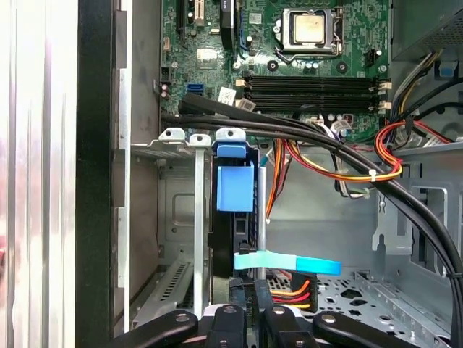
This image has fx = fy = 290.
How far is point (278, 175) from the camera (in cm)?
25.0
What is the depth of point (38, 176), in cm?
32.6
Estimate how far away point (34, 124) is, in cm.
32.6
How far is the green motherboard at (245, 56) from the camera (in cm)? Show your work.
Actual span ≈ 24.5 cm
Edge pixels: (162, 56), (387, 56)
Apparent span = 387 - 162 = 225 px
Depth = focal length * actual span / apparent span = 290 * 24.5 / 225 = 31.6 cm
